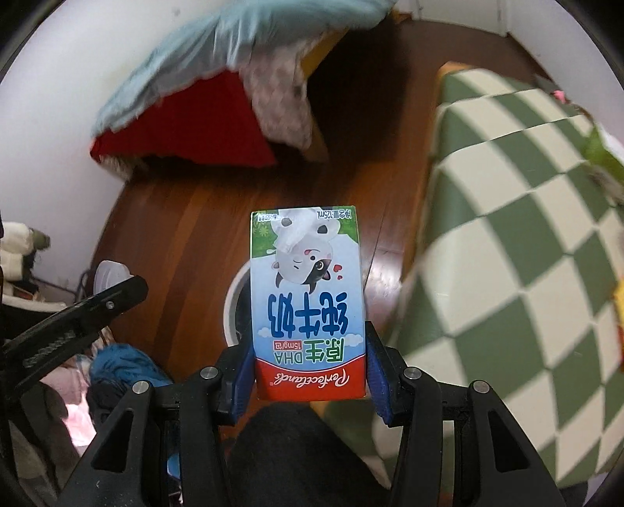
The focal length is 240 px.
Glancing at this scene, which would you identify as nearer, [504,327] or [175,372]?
[504,327]

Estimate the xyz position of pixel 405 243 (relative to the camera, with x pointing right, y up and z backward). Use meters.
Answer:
(0.255, 0.058, -0.626)

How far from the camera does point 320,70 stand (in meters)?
1.04

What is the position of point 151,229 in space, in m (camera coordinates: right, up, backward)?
(-0.821, 0.176, -1.031)

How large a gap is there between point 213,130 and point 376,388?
0.83m

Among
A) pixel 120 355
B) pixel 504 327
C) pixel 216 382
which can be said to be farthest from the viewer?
pixel 120 355

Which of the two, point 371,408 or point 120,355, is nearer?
point 371,408

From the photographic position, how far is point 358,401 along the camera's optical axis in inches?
8.35

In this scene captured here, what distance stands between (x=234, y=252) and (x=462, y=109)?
760 mm

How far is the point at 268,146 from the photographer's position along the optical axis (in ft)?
2.22

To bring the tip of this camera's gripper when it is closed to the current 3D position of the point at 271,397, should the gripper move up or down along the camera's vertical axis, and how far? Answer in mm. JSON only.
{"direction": "down", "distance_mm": 24}

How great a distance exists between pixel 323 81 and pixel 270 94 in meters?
0.76

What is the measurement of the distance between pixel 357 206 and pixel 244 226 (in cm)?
39.1

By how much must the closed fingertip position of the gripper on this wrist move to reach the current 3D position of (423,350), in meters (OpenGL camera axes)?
(0.083, -0.029, -0.030)

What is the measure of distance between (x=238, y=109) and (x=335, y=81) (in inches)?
28.19

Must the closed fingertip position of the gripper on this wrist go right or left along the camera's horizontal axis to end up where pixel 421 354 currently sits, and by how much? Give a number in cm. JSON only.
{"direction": "right", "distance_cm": 8.1}

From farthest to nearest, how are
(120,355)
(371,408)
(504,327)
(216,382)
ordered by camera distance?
(120,355)
(371,408)
(504,327)
(216,382)

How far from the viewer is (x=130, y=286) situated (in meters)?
0.13

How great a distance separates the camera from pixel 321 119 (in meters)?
0.88

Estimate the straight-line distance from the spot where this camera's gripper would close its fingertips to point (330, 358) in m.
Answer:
0.03

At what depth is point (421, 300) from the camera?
0.18 m

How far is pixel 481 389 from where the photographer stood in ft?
0.20

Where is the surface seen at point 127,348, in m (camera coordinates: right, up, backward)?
(-0.702, -0.320, -0.673)

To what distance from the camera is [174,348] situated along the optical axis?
0.76 m

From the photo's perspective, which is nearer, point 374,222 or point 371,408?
point 371,408

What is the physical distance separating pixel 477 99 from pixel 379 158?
0.54 meters

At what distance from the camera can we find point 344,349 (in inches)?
3.79
